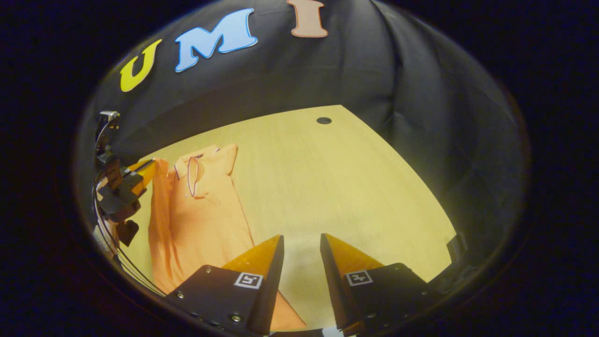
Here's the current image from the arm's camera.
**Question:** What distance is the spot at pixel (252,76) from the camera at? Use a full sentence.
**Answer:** By my estimate, the spot at pixel (252,76) is 43.6 cm from the camera.

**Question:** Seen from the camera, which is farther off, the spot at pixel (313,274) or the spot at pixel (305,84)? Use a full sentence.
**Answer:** Between the spot at pixel (313,274) and the spot at pixel (305,84), the one lying at greater depth is the spot at pixel (305,84).

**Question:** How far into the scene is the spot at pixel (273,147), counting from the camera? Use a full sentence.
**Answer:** By my estimate, the spot at pixel (273,147) is 41.3 cm from the camera.

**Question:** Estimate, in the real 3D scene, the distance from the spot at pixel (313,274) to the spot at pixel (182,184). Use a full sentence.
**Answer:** Measured in 3D, the distance from the spot at pixel (313,274) to the spot at pixel (182,184) is 39.9 cm.

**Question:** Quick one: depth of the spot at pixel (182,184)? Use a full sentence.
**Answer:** From the viewpoint of this photo, the spot at pixel (182,184) is 32.1 cm away.

